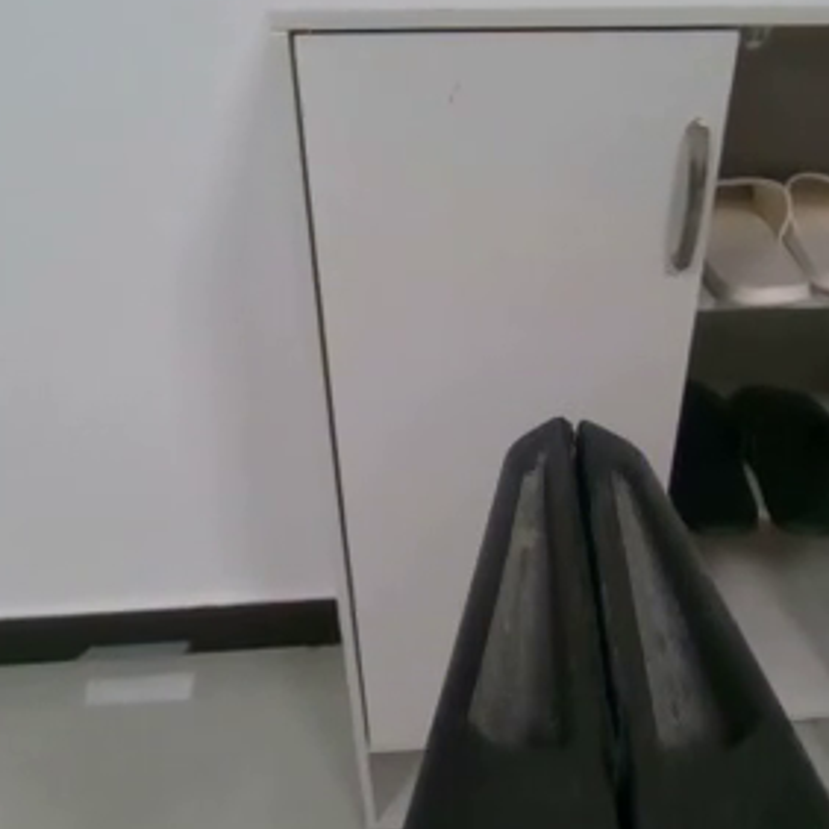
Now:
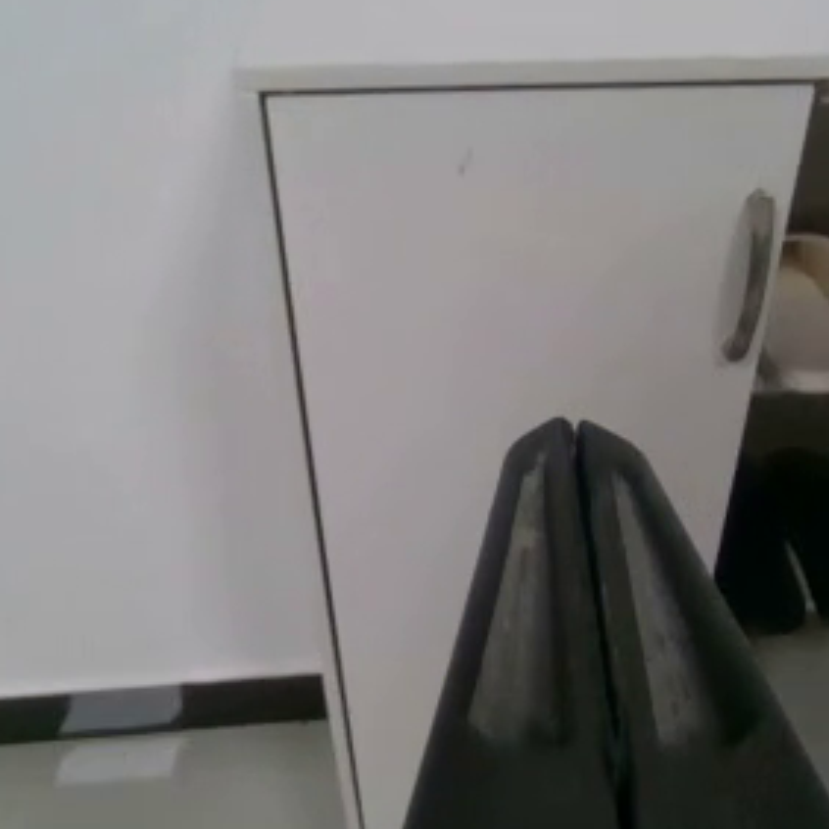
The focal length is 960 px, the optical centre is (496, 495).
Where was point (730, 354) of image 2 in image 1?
[676, 263]
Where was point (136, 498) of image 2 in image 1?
[165, 426]
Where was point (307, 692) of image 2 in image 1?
[321, 617]
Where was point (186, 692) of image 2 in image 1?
[207, 615]
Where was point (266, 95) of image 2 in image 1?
[295, 33]
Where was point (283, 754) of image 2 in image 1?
[298, 676]
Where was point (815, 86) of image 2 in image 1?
[741, 32]
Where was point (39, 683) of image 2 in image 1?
[71, 604]
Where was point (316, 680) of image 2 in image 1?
[330, 605]
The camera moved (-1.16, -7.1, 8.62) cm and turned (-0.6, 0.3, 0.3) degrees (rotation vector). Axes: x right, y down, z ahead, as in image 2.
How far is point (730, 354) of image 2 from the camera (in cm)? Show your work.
Match in image 1: (676, 263)
Lens distortion: small
Corrected for the turn = (676, 263) rotated by (0.6, -0.3, -0.3) degrees = (670, 252)
Shift in y = 252 - 354 = -102 px
Pixels from centre = 252 - 495 = -243 px
Depth = (focal length * move down - pixels from centre * move ahead) / shift = (960 * (-7.1) - (-243) * 8.62) / (-102) = (-6816 - (-2094.66)) / (-102) = -4721.34 / (-102) = 46.3 cm
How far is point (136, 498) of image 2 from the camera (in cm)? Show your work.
Match in image 1: (165, 426)
Lens distortion: small
Corrected for the turn = (165, 426) rotated by (0.6, -0.3, -0.3) degrees = (159, 418)
Shift in y = 418 - 498 = -80 px
Pixels from centre = 418 - 495 = -77 px
Depth = (focal length * move down - pixels from centre * move ahead) / shift = (960 * (-7.1) - (-77) * 8.62) / (-80) = (-6816 - (-663.74)) / (-80) = -6152.26 / (-80) = 76.9 cm
